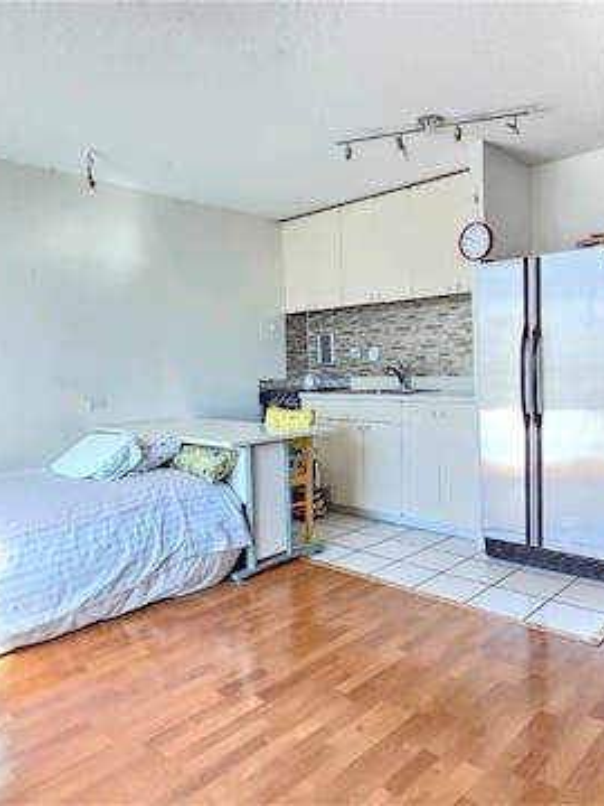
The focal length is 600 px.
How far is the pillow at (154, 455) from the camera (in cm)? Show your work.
Opposite edges: (126, 473), (181, 442)
Actual size: about 34.2 cm
Size in pixels = sqrt((181 - 126)^2 + (473 - 442)^2) = 63 px
Depth = focal length * actual size / size in pixels = 600 * 34.2 / 63 = 325.7 cm
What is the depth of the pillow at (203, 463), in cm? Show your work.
Opposite edges: (171, 458), (235, 468)
Actual size: about 34.4 cm
Size in pixels = sqrt((235 - 171)^2 + (468 - 458)^2) = 65 px
Depth = focal length * actual size / size in pixels = 600 * 34.4 / 65 = 317.5 cm
